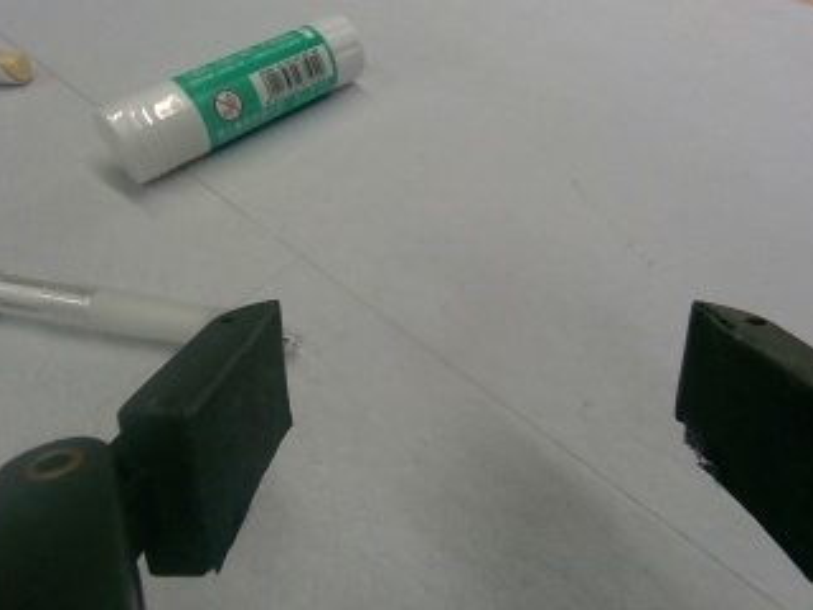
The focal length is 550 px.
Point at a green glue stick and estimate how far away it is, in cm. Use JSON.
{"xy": [163, 125], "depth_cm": 17.3}
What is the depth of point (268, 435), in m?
0.09
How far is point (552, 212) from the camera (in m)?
0.18
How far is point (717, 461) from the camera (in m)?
0.09
